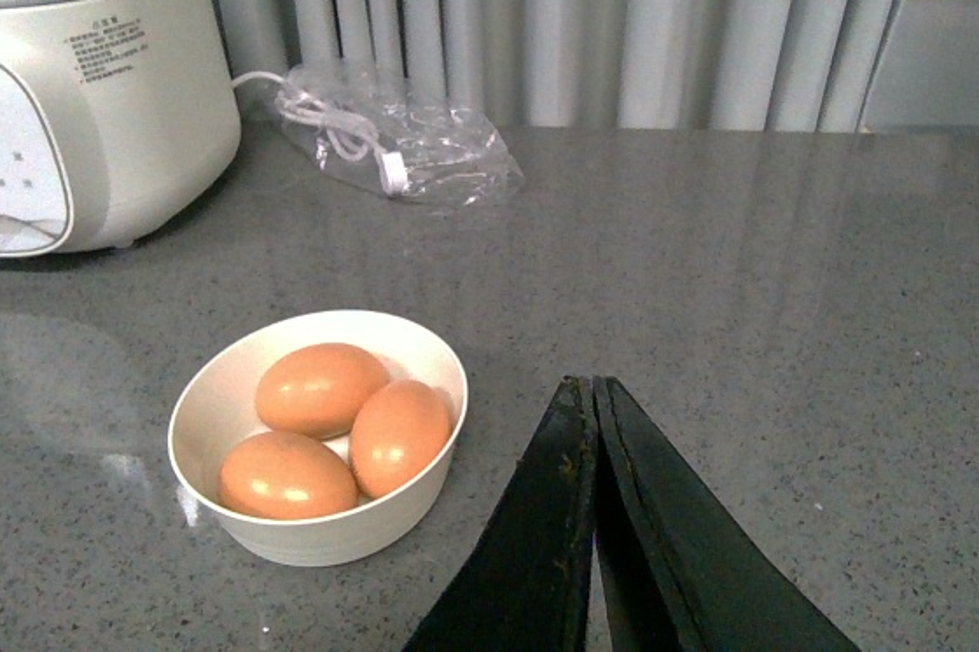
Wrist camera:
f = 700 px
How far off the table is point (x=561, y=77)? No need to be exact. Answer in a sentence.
Measured up from the table, point (x=561, y=77) is at 4 centimeters.
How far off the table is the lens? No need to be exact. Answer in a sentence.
The lens's height over the table is 25 centimeters.
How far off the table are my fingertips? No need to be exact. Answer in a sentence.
The tool tip's height over the table is 18 centimeters.
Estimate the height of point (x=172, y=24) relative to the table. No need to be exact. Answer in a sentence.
Point (x=172, y=24) is 14 centimeters above the table.
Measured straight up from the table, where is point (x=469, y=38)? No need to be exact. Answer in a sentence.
Point (x=469, y=38) is 9 centimeters above the table.
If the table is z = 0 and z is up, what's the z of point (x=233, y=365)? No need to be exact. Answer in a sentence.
Relative to the table, the height of point (x=233, y=365) is 4 centimeters.
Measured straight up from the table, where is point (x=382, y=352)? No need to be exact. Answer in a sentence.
Relative to the table, the height of point (x=382, y=352) is 3 centimeters.
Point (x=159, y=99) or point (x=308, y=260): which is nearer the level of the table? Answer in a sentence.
The one that's lower is point (x=308, y=260).
